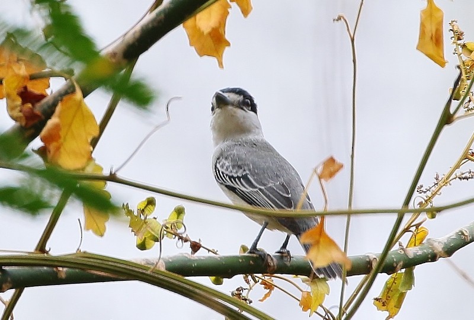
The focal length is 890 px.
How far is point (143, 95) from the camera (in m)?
0.450
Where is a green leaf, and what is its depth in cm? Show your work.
Location: (77, 188)
Opposite edges: (32, 169), (116, 209)
Size in pixels = √((116 − 32)² + (209 − 169)²) = 93 px
Physical size ≈ 4.8 cm
Depth = focal length × physical size ÷ size in pixels = 890 × 4.8 ÷ 93 = 45.9 cm
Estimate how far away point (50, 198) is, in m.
0.451
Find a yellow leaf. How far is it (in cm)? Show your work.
Location: (70, 133)
Opposite edges: (64, 168), (77, 86)
Size in pixels = √((77 − 64)² + (168 − 86)²) = 83 px
Physical size ≈ 5.0 cm
Depth = focal length × physical size ÷ size in pixels = 890 × 5.0 ÷ 83 = 53.6 cm
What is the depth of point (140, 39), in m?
0.516
